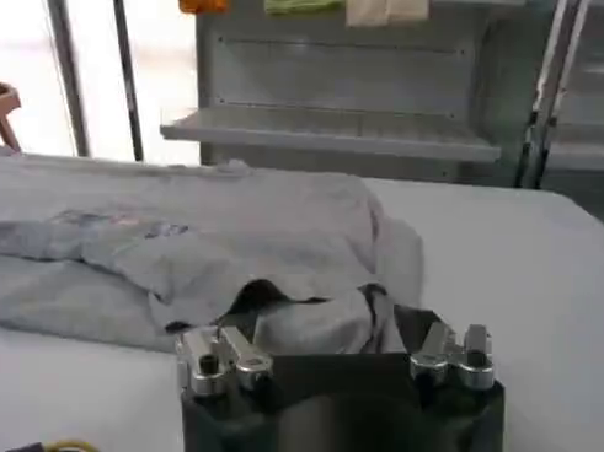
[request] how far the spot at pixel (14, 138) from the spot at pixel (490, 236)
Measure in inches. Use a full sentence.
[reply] Taking depth into account, the spot at pixel (14, 138) and the spot at pixel (490, 236) are 69.5 in apart.
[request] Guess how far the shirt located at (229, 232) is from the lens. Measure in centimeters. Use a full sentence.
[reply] Measured from the camera, the shirt located at (229, 232) is 36.6 cm away.
